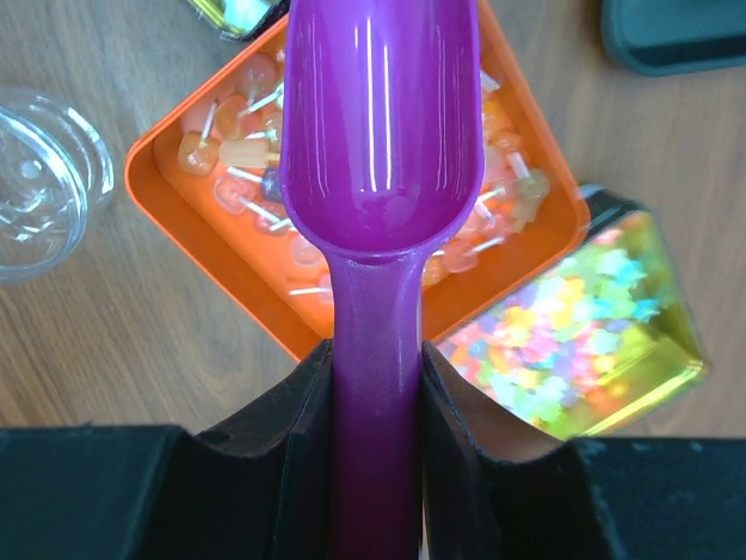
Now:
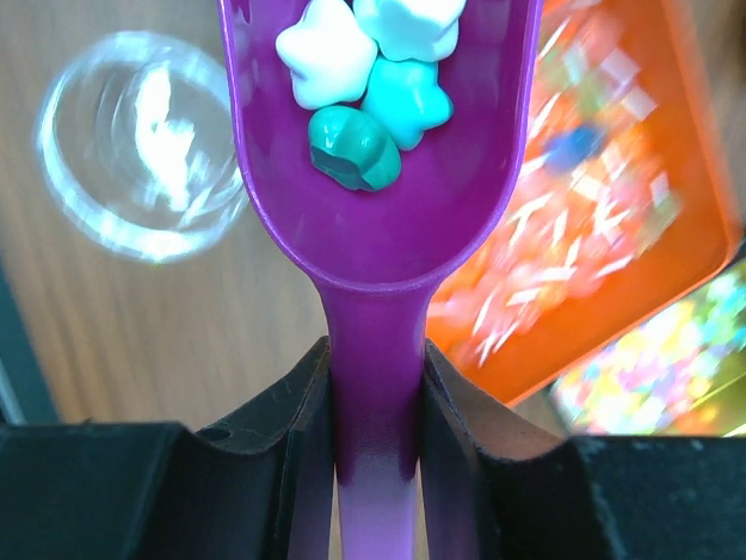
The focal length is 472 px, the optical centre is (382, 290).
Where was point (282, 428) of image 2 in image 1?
on the gripper
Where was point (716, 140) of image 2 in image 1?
[587, 114]
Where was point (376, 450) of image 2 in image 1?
moved
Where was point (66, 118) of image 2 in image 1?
out of view
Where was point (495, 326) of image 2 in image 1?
hidden
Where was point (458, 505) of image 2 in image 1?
on the gripper
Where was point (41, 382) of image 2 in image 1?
out of view
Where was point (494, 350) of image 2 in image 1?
hidden
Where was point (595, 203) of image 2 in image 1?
hidden
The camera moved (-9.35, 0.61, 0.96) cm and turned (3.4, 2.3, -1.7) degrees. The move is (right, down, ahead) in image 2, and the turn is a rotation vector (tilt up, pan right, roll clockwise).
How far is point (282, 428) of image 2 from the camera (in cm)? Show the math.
In image 1: it moves with the camera, so can't triangulate
Depth ≈ 7.8 cm
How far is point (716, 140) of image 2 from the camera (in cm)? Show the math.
In image 1: (587, 114)
Lens distortion: small
Corrected for the turn = (587, 114) rotated by (-3.4, -2.3, 1.7) degrees = (566, 153)
Parallax in x = 566 - 716 = -150 px
Pixels from centre = 566 - 382 = 184 px
Depth = (focal length * move right - pixels from centre * move ahead) / parallax = (472 * (-9.35) - 184 * 0.96) / (-150) = (-4413.2 - 176.64) / (-150) = -4589.84 / (-150) = 30.6 cm
